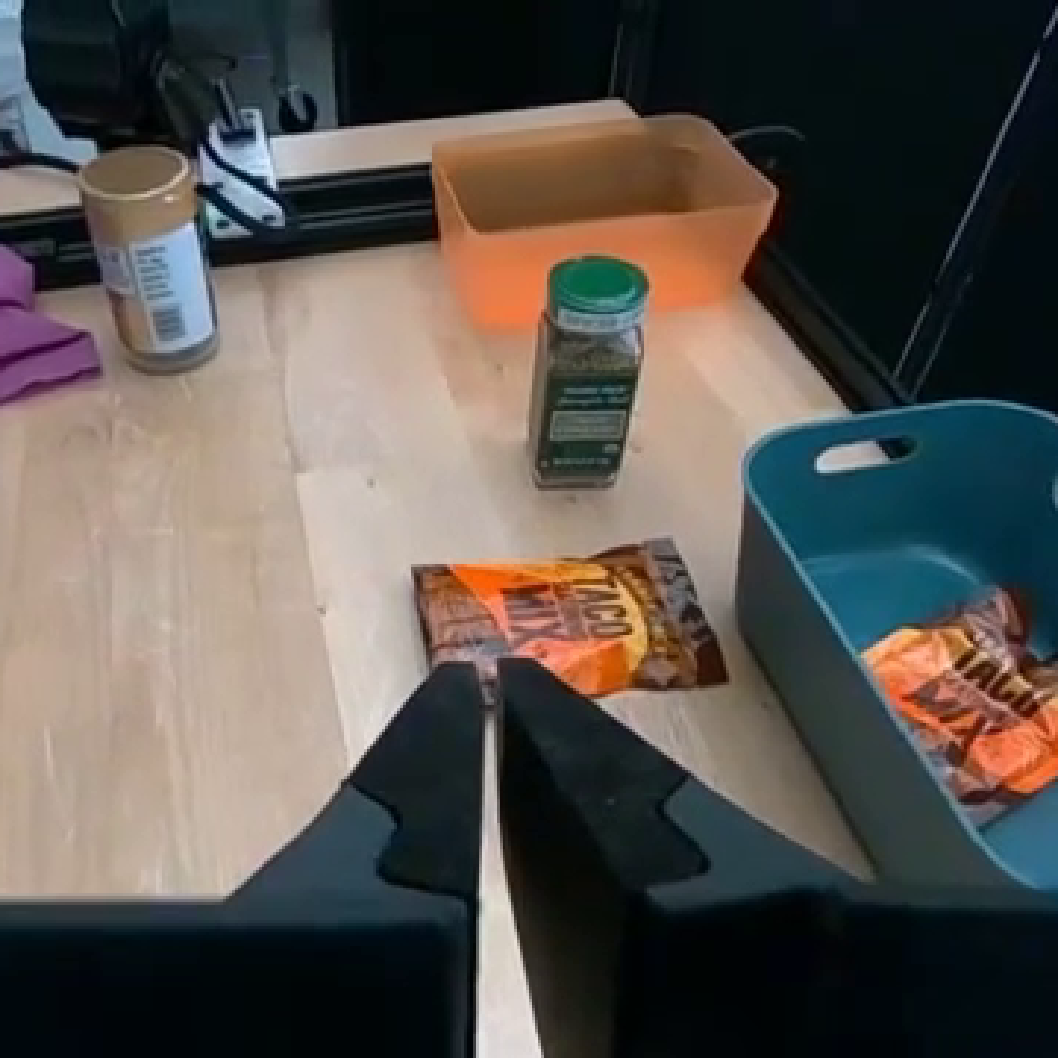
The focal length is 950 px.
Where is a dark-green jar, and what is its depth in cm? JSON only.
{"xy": [592, 342], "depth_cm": 41.4}
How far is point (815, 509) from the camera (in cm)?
41.3
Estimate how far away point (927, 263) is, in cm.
148.4
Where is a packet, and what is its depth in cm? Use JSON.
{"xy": [598, 615], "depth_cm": 40.4}
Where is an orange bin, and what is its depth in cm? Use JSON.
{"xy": [636, 189], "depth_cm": 65.6}
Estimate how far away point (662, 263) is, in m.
0.554
